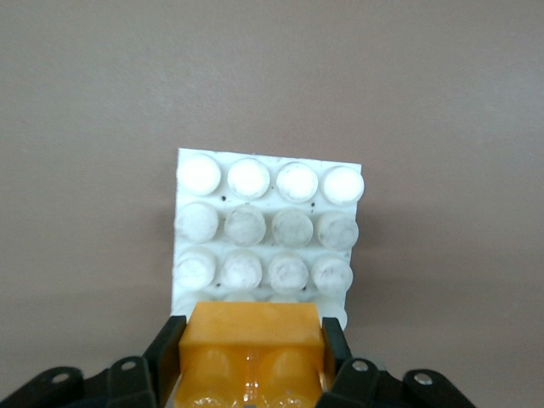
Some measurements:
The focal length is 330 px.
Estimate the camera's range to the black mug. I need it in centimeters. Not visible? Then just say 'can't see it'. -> can't see it
